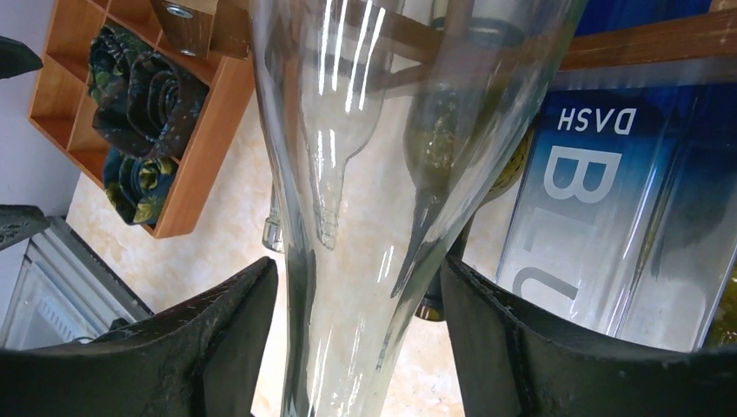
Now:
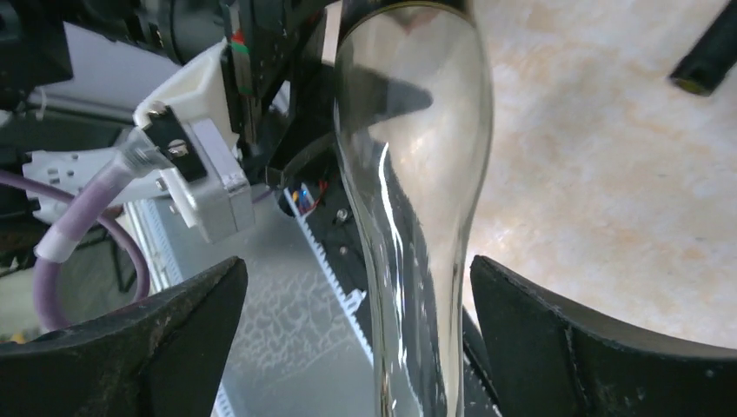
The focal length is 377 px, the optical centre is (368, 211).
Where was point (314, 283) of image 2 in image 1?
out of view
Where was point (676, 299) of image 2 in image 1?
out of view
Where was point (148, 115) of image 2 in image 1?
moved
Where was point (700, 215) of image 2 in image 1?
hidden
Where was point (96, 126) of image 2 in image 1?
out of view
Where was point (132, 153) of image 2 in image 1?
moved
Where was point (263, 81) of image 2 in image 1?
moved
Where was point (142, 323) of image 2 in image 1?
on the gripper
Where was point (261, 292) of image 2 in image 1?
out of view
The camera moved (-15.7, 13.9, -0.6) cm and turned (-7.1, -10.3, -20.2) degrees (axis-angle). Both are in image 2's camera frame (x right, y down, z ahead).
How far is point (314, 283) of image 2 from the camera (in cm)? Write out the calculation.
In image 1: out of view, so can't triangulate
Depth: about 55.7 cm
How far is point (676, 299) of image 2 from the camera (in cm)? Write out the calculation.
In image 1: out of view, so can't triangulate
Depth: about 32.4 cm
